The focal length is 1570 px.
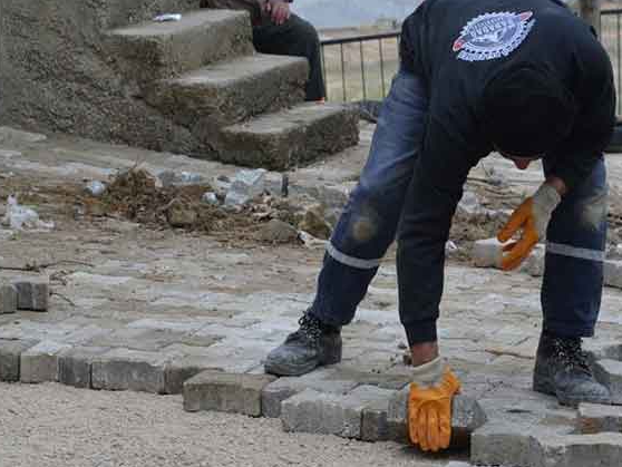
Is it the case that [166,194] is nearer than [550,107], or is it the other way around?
[550,107]

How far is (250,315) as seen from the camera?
20.4 ft

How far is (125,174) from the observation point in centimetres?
859

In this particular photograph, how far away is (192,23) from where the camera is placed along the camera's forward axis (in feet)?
32.8

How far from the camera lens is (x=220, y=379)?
16.9 feet

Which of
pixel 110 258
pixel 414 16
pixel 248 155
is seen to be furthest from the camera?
pixel 248 155

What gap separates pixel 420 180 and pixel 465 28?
1.51 ft

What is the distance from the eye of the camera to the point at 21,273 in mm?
6786

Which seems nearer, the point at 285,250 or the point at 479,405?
the point at 479,405

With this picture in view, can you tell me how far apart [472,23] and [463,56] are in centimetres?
18

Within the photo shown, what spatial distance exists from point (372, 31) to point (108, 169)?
1356 cm

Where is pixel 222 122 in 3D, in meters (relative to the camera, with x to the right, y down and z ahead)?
(-0.54, -0.68, 9.50)

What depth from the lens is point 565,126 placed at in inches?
166

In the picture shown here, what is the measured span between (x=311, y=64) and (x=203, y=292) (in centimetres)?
487

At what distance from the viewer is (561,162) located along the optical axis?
472 cm

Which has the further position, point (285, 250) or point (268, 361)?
point (285, 250)

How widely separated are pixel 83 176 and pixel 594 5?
5.05 m

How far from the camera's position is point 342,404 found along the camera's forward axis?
4884 mm

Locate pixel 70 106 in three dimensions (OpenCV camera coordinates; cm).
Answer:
(-151, -80, 984)

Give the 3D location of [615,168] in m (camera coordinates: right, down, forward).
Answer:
(2.15, -0.46, 11.10)

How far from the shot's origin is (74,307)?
6299 mm

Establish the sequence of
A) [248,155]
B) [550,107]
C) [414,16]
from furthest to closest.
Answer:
[248,155] → [414,16] → [550,107]

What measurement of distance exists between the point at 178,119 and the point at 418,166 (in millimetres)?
5233
